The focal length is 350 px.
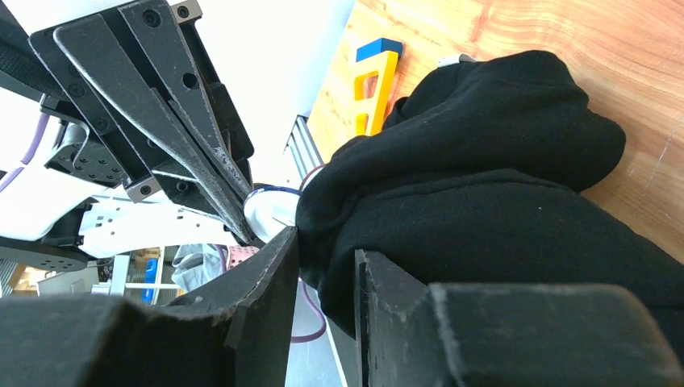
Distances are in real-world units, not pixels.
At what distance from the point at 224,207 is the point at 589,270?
14.2 cm

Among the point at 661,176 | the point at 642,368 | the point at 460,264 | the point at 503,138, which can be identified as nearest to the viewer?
the point at 642,368

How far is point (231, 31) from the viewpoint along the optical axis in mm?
612

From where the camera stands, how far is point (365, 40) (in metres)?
0.54

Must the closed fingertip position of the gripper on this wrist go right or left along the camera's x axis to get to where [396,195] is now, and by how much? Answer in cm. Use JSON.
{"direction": "right", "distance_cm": 2.8}

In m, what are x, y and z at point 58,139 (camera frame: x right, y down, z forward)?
(-0.243, -0.045, 0.297)

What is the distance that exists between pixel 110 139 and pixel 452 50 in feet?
1.05

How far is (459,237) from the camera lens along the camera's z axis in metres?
0.12

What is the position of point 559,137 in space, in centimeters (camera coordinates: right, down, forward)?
(11.4, -2.8, 17.8)

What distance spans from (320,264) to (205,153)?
0.245 ft

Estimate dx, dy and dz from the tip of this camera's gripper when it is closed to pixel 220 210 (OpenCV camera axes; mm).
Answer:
(-51, -9, 17)

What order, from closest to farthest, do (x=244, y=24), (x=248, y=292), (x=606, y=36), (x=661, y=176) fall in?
(x=248, y=292), (x=661, y=176), (x=606, y=36), (x=244, y=24)

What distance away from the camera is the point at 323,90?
0.66m

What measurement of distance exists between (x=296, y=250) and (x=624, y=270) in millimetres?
117

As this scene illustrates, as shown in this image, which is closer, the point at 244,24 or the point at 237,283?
the point at 237,283

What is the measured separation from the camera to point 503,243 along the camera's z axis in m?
0.12

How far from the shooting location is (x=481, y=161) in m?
0.15

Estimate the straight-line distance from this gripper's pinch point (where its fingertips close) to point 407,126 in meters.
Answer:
0.06

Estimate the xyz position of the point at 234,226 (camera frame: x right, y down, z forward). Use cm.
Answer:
(-4.7, 1.6, 15.7)

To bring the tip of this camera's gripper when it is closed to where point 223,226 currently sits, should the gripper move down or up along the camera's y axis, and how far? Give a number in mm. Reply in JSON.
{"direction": "down", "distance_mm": 28}

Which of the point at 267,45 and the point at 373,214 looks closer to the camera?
the point at 373,214

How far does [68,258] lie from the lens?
434 mm

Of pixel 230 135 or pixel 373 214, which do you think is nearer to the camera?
pixel 373 214

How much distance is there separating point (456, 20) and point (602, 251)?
31.3cm

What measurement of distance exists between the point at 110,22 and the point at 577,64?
288 millimetres

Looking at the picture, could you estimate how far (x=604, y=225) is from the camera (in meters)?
0.13

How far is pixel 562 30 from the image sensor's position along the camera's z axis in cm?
25.6
